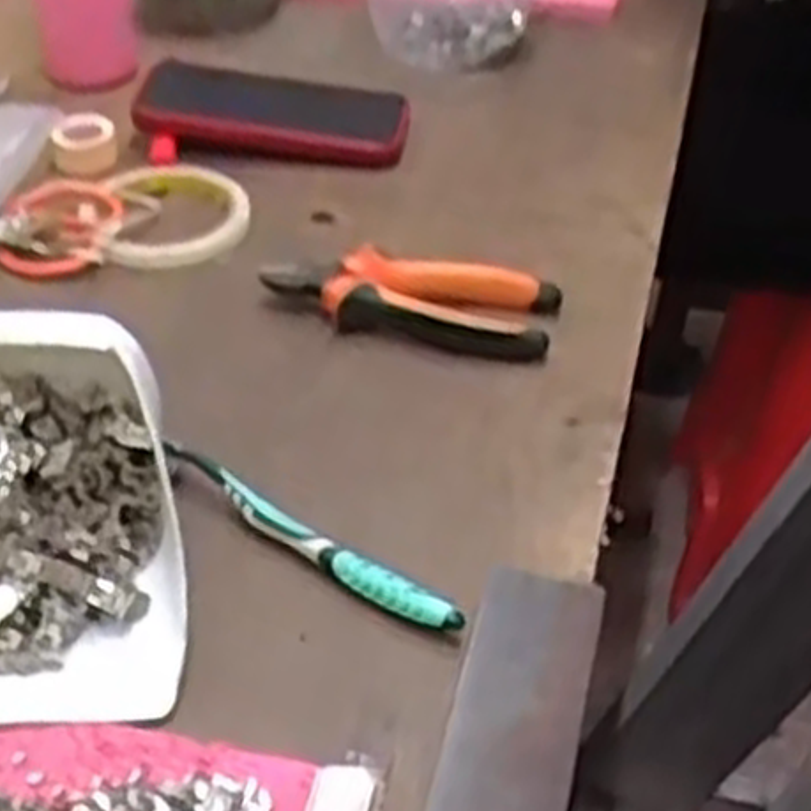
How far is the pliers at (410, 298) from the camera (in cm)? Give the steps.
Edges: (260, 272), (543, 321)
Physical span parallel to the image plane ≈ 14.8 cm
Span in pixels = √((543 − 260)² + (321 − 272)²) = 287 px
Focal length ≈ 1370 px
Depth = focal length × physical span / span in pixels = 1370 × 14.8 / 287 = 70.6 cm
